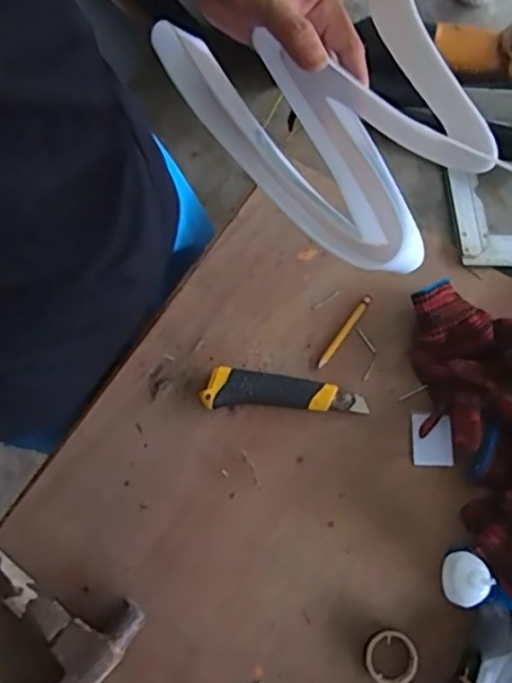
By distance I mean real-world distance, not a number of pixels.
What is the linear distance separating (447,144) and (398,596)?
0.400 meters

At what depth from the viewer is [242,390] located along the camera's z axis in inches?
24.98

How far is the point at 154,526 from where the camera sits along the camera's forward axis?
24.30 inches

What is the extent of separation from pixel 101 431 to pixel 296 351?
0.692ft

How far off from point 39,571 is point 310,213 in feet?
1.340

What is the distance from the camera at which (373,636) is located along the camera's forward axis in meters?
0.565

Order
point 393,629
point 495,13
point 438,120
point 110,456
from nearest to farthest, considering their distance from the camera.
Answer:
1. point 438,120
2. point 393,629
3. point 110,456
4. point 495,13

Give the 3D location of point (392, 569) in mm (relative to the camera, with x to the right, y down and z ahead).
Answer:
(128, 211, 591)

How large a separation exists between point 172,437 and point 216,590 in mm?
150

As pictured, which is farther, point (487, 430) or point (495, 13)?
point (495, 13)

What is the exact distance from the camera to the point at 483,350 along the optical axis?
639 millimetres

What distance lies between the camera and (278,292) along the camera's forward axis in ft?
2.261

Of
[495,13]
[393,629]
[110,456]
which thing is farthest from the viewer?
[495,13]

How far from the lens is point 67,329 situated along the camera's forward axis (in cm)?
53.1

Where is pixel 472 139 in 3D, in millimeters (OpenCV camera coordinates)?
(139, -130, 403)

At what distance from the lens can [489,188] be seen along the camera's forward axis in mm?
730

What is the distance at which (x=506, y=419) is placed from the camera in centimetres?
60.0

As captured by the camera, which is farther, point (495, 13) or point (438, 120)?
point (495, 13)

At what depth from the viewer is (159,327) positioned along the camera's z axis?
2.217ft

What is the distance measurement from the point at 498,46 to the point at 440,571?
1.887 feet

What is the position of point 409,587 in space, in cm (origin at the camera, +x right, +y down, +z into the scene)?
(14.1, 22.6, 58.5)

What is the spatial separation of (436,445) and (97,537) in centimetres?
33.7

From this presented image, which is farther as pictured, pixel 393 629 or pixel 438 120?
pixel 393 629
